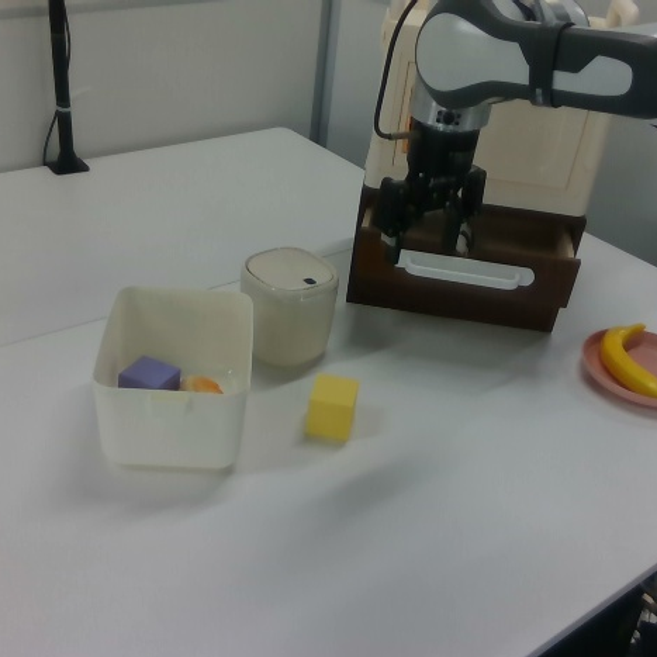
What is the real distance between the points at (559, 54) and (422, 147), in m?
0.26
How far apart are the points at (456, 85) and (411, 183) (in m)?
0.20
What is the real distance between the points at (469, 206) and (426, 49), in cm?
30.1
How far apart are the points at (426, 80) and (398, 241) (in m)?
0.24
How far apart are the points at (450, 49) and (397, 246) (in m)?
0.28
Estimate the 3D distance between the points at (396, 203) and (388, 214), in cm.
1.5
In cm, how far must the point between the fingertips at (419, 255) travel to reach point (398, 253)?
4.9
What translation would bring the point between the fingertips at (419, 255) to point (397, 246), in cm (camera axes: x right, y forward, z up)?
-3.2, -4.4, 0.5
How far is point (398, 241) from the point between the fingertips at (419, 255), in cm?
5.8
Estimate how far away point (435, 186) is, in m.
0.97
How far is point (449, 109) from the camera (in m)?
0.89
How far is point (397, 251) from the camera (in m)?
0.99
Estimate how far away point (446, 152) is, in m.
0.92
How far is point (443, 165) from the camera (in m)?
0.93
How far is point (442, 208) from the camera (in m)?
0.99
